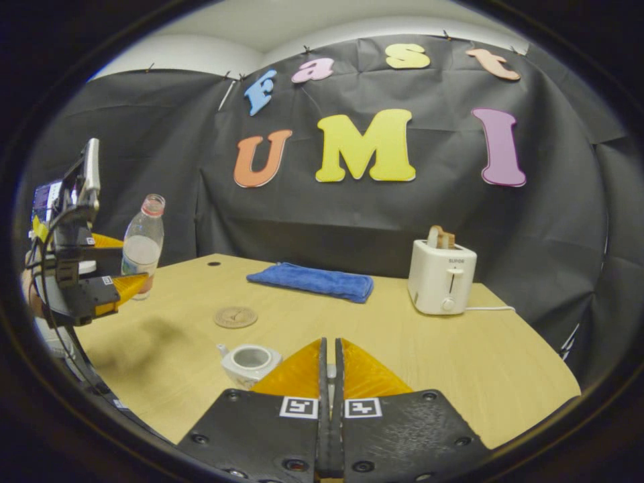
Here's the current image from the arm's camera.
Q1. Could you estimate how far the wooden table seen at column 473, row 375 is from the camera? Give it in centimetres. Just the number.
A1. 18.7

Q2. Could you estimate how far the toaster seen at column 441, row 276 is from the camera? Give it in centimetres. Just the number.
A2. 37.4

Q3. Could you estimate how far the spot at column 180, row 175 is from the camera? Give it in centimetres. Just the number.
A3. 92.0

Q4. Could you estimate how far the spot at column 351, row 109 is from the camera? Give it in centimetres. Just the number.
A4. 64.5

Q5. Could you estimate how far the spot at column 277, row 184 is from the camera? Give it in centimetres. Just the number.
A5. 78.9

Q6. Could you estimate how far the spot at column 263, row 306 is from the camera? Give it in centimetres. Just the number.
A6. 45.4

